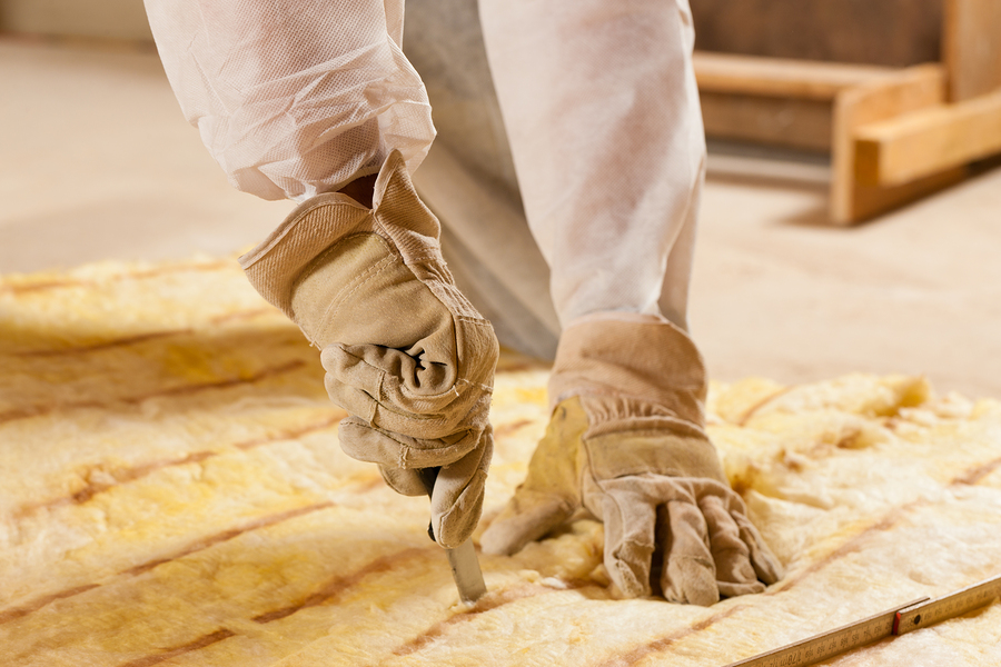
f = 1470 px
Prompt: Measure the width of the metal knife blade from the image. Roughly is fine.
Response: 17 mm

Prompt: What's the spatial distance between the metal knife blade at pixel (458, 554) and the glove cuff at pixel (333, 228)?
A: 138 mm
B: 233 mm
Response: B

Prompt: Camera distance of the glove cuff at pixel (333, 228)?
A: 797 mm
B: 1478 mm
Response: A

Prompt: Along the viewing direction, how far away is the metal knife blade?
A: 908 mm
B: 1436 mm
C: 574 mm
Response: A

